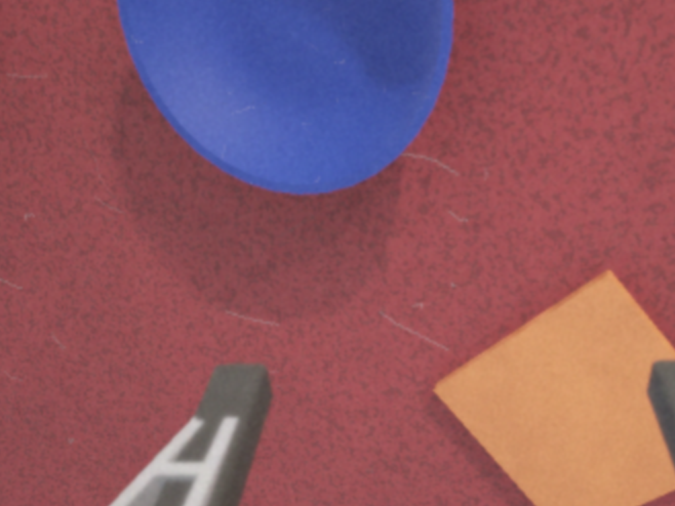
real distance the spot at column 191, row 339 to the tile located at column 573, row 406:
6 inches
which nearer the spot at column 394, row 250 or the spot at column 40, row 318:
the spot at column 394, row 250
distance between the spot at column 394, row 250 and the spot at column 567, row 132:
3 inches
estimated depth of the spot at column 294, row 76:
9 inches
